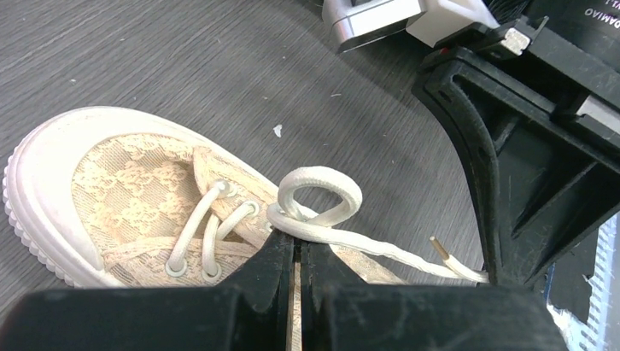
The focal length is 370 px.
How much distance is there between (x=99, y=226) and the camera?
151 millimetres

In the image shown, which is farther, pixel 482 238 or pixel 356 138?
pixel 356 138

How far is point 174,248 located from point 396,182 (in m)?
0.19

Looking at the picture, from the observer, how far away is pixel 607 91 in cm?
14.2

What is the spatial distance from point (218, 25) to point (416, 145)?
186 mm

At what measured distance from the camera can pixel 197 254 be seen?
154 millimetres

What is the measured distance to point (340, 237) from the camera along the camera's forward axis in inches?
4.74

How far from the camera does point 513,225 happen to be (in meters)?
0.18

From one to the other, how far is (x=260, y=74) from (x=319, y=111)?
5.2cm

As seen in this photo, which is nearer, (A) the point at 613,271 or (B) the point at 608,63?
(B) the point at 608,63

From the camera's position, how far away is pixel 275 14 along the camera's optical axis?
0.31 m

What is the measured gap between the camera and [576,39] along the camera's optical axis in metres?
0.15

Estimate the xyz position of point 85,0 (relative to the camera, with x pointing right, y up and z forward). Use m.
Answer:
(-0.150, 0.117, 0.243)

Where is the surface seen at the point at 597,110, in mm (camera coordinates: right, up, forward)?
(112, 25, 145)

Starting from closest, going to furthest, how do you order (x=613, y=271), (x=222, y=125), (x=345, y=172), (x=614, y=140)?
(x=614, y=140) → (x=222, y=125) → (x=345, y=172) → (x=613, y=271)

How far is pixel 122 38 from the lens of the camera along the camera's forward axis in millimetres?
243

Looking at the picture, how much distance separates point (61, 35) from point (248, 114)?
0.409 ft

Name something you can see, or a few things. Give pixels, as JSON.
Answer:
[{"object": "cream lace", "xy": [384, 253]}]
